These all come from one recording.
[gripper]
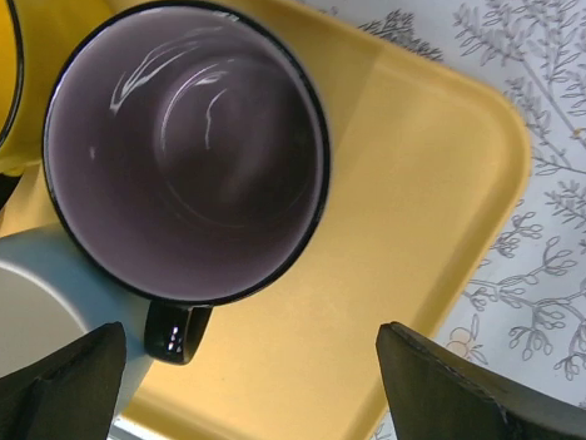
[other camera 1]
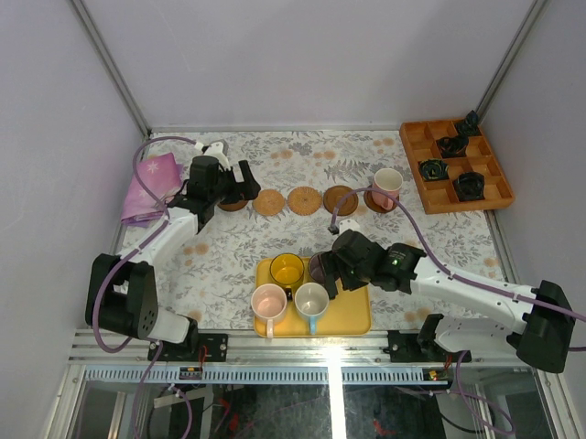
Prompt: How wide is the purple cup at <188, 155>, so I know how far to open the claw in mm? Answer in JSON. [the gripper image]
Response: {"answer_mm": 86}

